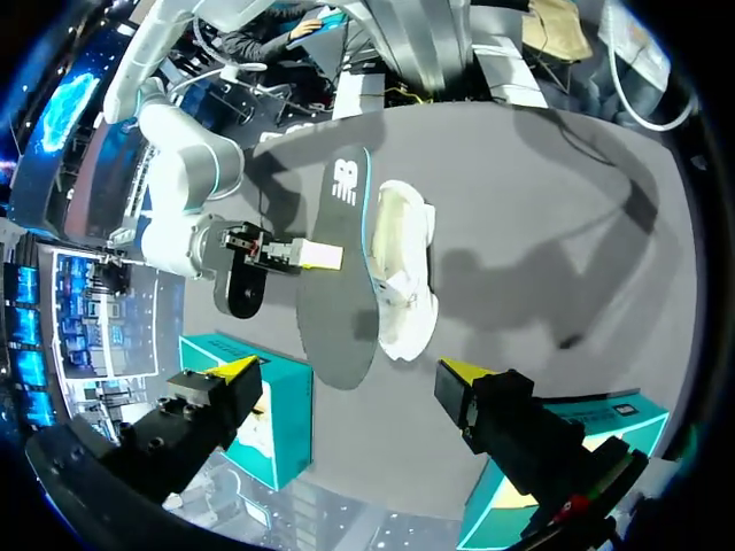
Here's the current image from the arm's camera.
Taking depth into account, the insole located at x=333, y=276 and the spot at pixel x=317, y=141 are four hundred seventy-three millimetres apart.
Compared with the insole located at x=333, y=276, the spot at pixel x=317, y=141 is farther from the lens by three hundred fifteen millimetres.
Of the spot at pixel x=240, y=210 and the spot at pixel x=418, y=411, the shallower in depth is the spot at pixel x=418, y=411.
